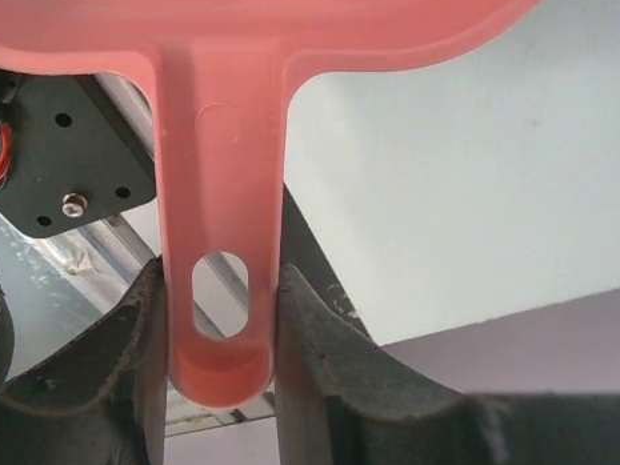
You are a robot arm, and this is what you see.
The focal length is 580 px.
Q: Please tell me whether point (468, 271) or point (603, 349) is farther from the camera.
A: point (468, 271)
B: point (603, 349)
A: B
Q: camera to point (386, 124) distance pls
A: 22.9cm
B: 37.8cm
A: A
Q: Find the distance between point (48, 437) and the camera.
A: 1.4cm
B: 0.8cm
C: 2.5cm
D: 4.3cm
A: D
